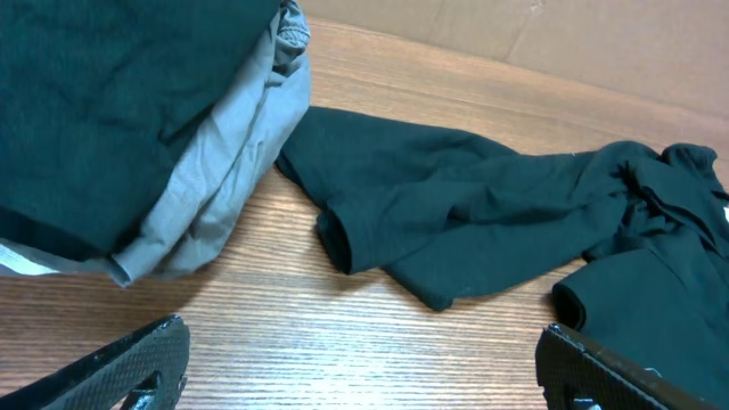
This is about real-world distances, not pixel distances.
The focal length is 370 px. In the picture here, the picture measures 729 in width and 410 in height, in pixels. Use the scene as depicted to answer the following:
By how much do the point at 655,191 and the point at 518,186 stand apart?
0.499 ft

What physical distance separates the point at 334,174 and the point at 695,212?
0.375 meters

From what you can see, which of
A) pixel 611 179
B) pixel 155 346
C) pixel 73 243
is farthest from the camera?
pixel 611 179

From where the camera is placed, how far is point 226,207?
19.0cm

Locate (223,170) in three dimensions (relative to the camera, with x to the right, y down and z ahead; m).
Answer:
(-0.071, -0.018, 0.184)

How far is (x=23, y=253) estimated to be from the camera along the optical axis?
0.134 meters

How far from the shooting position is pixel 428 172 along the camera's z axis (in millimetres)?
350

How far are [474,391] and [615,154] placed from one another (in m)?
0.332

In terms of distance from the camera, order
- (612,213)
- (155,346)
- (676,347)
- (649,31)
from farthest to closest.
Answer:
(649,31) → (612,213) → (676,347) → (155,346)

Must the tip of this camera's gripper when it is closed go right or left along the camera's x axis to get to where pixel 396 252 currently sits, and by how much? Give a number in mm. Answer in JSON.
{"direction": "right", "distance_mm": 24}

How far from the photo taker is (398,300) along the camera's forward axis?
260mm

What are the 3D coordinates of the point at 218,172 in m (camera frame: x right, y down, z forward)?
(-0.073, -0.016, 0.182)

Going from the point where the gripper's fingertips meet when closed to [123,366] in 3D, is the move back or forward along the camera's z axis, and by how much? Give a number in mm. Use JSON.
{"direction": "back", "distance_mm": 25}

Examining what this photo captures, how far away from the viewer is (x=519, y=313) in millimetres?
281

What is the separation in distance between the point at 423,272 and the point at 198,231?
0.160 meters

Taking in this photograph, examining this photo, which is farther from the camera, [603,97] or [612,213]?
[603,97]

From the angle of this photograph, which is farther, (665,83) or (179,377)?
(665,83)

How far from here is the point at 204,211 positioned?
0.183 m

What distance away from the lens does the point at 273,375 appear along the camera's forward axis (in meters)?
0.206

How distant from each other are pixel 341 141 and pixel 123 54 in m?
0.208

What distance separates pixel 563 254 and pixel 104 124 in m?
0.337

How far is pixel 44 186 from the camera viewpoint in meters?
0.122

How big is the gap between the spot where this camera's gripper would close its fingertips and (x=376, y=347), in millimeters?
149

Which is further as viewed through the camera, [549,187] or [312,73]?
[312,73]

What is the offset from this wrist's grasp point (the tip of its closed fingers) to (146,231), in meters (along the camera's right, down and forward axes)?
(-0.092, -0.023, 0.061)

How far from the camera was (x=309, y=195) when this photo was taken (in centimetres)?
30.3

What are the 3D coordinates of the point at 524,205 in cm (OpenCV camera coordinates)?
(14.3, 0.0, 33.1)
